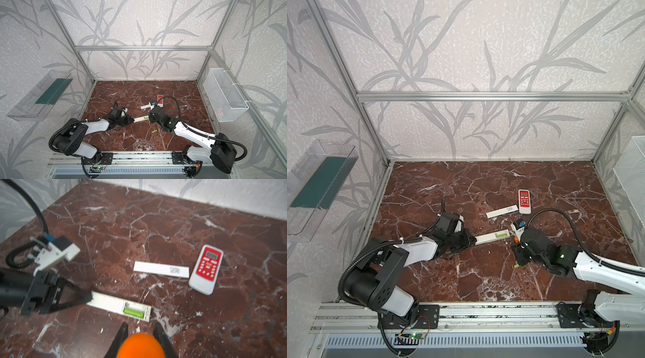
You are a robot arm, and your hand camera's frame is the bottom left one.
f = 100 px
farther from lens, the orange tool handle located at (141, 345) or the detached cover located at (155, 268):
The detached cover
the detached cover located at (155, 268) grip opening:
3.0 cm
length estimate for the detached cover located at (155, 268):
15.2 cm
